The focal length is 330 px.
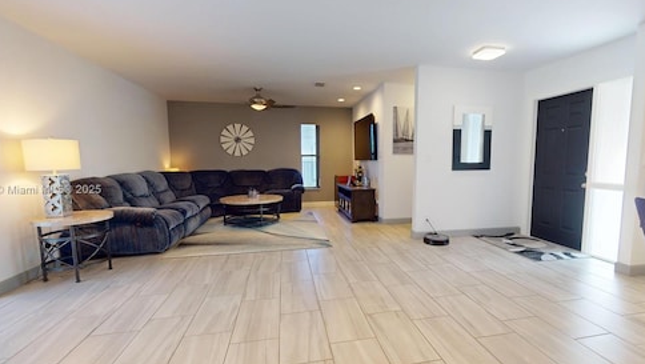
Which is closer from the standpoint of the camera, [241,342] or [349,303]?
[241,342]

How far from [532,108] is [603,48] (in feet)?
4.00

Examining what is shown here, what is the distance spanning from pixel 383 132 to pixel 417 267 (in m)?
2.79

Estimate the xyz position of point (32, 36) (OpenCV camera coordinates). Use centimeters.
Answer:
(-284, -143, 368)

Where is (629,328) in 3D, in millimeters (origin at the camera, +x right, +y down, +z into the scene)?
(2129, 1015, 2062)

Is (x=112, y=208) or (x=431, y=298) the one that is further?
(x=112, y=208)

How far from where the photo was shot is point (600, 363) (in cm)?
173

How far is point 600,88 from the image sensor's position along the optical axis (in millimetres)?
3537

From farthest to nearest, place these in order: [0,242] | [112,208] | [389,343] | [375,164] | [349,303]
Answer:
1. [375,164]
2. [112,208]
3. [0,242]
4. [349,303]
5. [389,343]

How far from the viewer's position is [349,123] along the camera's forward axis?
8.31 meters

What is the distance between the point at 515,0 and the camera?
8.41 ft

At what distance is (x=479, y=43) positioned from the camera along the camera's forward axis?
3.59 m

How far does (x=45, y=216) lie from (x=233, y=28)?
260 cm

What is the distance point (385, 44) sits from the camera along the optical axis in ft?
12.3

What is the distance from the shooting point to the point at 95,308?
280 cm

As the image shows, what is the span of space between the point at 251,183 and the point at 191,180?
1183mm

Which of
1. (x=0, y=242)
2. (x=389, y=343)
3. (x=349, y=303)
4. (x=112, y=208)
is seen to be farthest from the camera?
(x=112, y=208)

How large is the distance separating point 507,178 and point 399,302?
10.9 ft

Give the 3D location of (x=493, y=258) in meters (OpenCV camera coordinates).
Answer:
(2.03, 0.90, 3.70)

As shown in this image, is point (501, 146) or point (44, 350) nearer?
point (44, 350)

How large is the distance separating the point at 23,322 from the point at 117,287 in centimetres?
69

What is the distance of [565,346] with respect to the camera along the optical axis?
1918 mm

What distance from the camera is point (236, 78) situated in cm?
548
